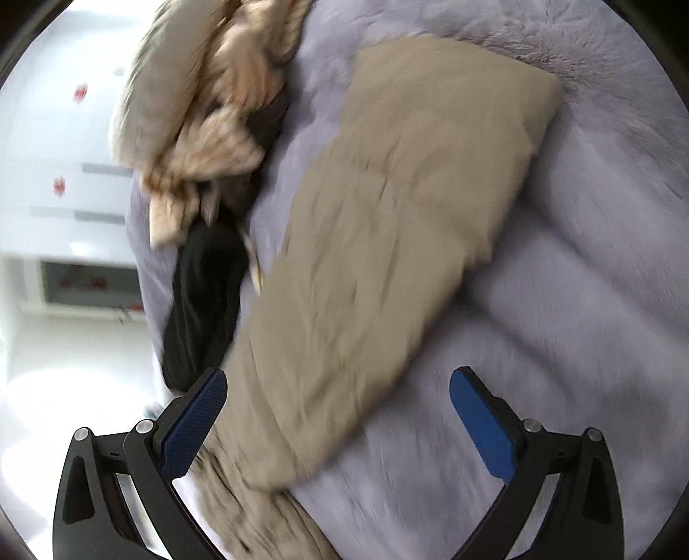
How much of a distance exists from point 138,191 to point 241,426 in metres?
0.62

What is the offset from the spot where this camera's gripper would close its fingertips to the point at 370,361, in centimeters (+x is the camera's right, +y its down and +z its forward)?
(1.8, 0.3, 1.8)

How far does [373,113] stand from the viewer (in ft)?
0.47

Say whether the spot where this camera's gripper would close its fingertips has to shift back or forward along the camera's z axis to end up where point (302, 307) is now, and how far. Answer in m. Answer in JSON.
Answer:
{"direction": "forward", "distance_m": 0.074}

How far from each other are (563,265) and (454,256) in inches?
2.11

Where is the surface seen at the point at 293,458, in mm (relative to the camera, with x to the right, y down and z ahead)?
(-38, 147, 197)

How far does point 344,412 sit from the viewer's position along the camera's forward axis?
15.9 cm

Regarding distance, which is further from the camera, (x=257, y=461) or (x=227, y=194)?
(x=227, y=194)

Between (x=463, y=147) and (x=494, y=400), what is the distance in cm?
11.0

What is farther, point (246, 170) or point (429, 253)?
point (246, 170)

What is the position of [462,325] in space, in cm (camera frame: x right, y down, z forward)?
(6.4, 1.7, 12.3)

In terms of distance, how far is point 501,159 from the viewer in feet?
0.29

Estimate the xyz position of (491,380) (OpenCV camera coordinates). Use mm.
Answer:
(75, 43, 107)

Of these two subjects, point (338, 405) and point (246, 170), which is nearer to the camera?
point (338, 405)

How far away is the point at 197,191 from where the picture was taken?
0.34 metres

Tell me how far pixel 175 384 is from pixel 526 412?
0.59 meters

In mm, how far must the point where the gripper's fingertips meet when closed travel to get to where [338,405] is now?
51

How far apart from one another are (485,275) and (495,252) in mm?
12

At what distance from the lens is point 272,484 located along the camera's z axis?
224mm

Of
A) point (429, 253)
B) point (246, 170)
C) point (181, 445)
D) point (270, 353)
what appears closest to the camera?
point (181, 445)

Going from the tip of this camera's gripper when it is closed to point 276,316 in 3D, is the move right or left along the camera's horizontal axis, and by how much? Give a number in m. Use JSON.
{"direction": "left", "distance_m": 0.056}

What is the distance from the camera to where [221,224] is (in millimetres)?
332

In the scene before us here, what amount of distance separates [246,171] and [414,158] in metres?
0.26

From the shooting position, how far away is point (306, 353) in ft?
0.64

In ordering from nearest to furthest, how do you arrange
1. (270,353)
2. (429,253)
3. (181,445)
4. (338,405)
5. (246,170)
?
(181,445) < (429,253) < (338,405) < (270,353) < (246,170)

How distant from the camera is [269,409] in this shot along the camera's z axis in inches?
9.03

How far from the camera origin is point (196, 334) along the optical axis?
35.5 centimetres
